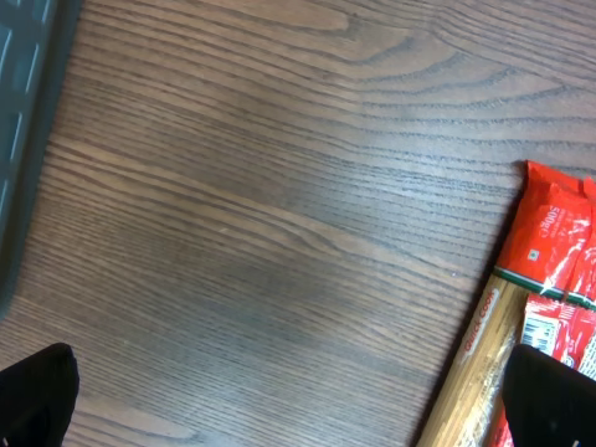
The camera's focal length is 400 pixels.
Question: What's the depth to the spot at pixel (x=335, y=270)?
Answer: Somewhere near 0.256m.

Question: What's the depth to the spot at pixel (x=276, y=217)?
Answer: Somewhere near 0.254m.

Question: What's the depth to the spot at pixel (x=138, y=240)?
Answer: Somewhere near 0.259m.

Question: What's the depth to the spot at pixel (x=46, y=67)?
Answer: Somewhere near 0.229m.

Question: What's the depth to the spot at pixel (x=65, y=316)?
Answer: Somewhere near 0.266m.

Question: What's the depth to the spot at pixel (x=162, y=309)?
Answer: Somewhere near 0.263m.

